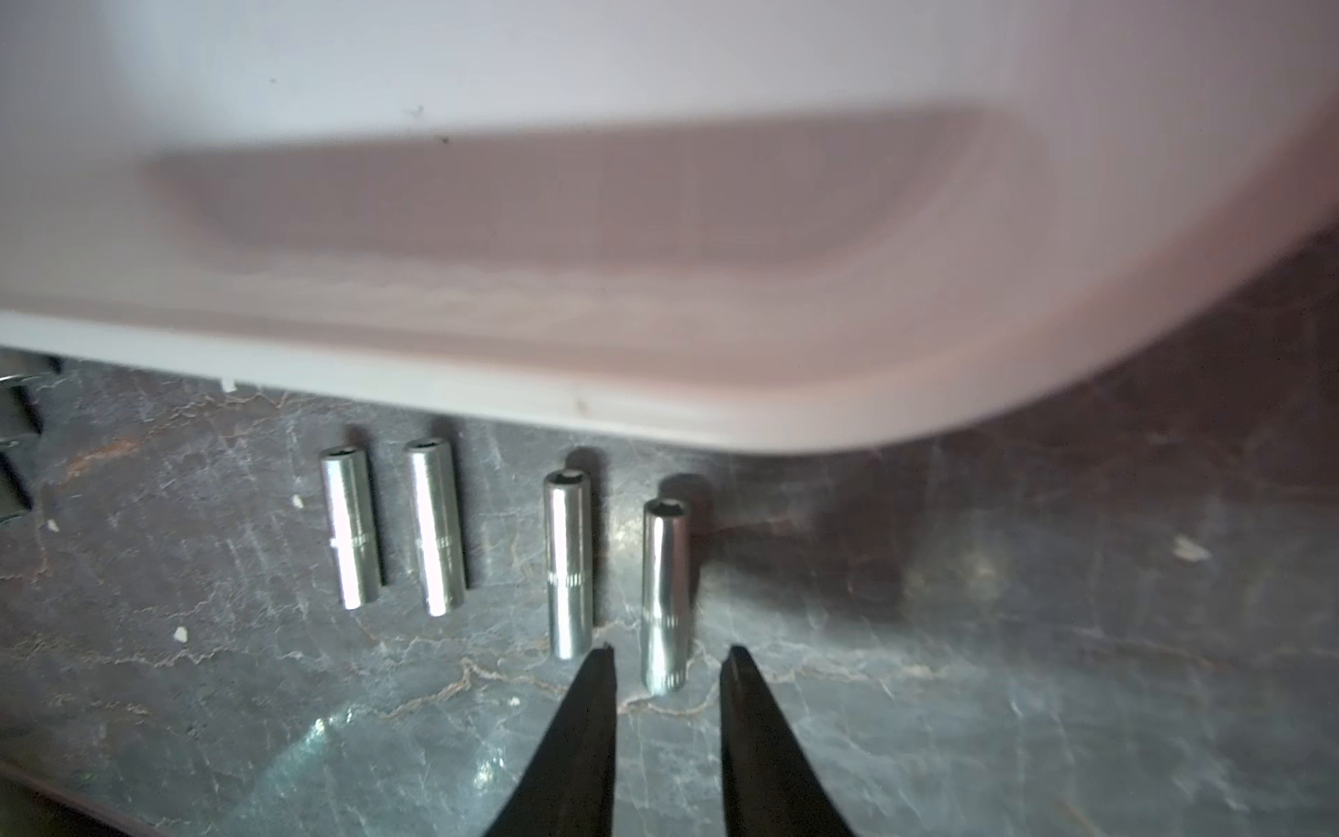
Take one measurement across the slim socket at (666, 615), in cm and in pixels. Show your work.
Actual span ≈ 5.1 cm
Endpoints: (664, 695), (670, 498)
Span in pixels = √((670 − 664)² + (695 − 498)²) = 197 px
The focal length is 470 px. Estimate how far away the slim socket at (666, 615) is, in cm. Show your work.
Depth = focal length × actual span ÷ span in pixels = 470 × 5.1 ÷ 197 = 12.2 cm
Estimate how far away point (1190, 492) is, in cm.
8.9
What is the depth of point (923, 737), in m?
0.113
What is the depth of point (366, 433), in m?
0.144
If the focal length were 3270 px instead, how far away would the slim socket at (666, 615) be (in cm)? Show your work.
Depth = focal length × actual span ÷ span in pixels = 3270 × 5.1 ÷ 197 = 84.7 cm
